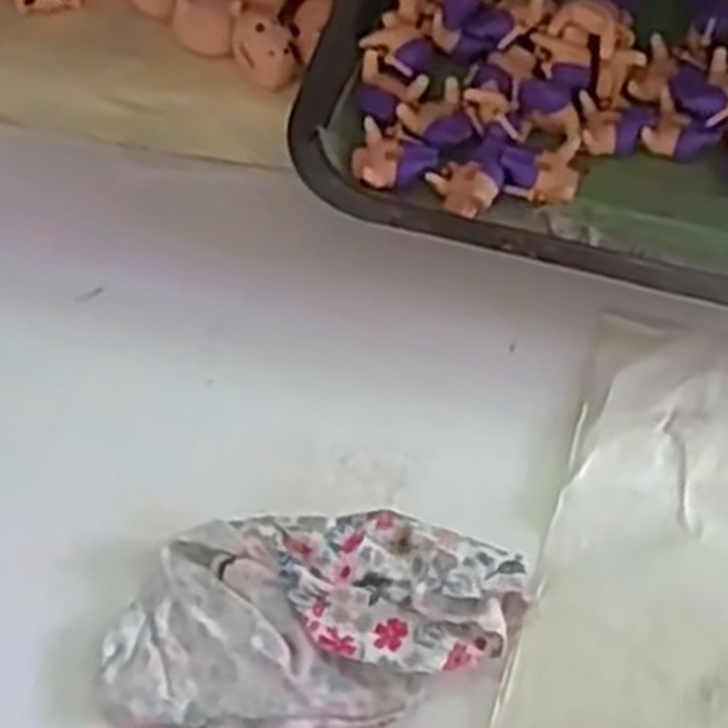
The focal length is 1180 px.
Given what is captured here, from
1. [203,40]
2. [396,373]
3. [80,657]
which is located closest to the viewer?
[80,657]

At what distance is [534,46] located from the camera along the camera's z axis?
1.541 feet

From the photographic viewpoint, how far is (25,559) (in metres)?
0.399

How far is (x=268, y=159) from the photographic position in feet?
1.554

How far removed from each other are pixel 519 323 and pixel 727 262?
0.265ft

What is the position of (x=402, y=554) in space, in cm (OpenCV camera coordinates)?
(1.3, 6.5, 39.5)

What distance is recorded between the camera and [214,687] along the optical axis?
372 mm

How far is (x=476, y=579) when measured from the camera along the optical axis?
0.379m

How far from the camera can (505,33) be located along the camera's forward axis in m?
0.469

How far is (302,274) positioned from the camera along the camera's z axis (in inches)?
17.97

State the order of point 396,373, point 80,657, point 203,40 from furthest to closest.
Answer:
point 203,40 > point 396,373 > point 80,657

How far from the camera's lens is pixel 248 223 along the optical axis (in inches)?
18.28

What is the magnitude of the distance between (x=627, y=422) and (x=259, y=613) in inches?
5.82

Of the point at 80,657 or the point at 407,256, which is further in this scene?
the point at 407,256

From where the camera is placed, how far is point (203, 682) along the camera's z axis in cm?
37.3

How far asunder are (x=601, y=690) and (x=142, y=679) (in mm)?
149

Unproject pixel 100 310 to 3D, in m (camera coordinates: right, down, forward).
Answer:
(-0.100, -0.020, 0.451)

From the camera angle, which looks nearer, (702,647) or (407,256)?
(702,647)

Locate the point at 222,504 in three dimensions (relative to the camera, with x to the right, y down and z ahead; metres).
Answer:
(-0.050, 0.049, 0.412)

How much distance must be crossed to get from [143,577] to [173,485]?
3.6cm

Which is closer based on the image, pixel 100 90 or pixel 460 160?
pixel 460 160

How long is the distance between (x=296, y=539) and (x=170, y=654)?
55 mm

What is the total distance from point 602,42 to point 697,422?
0.154 meters
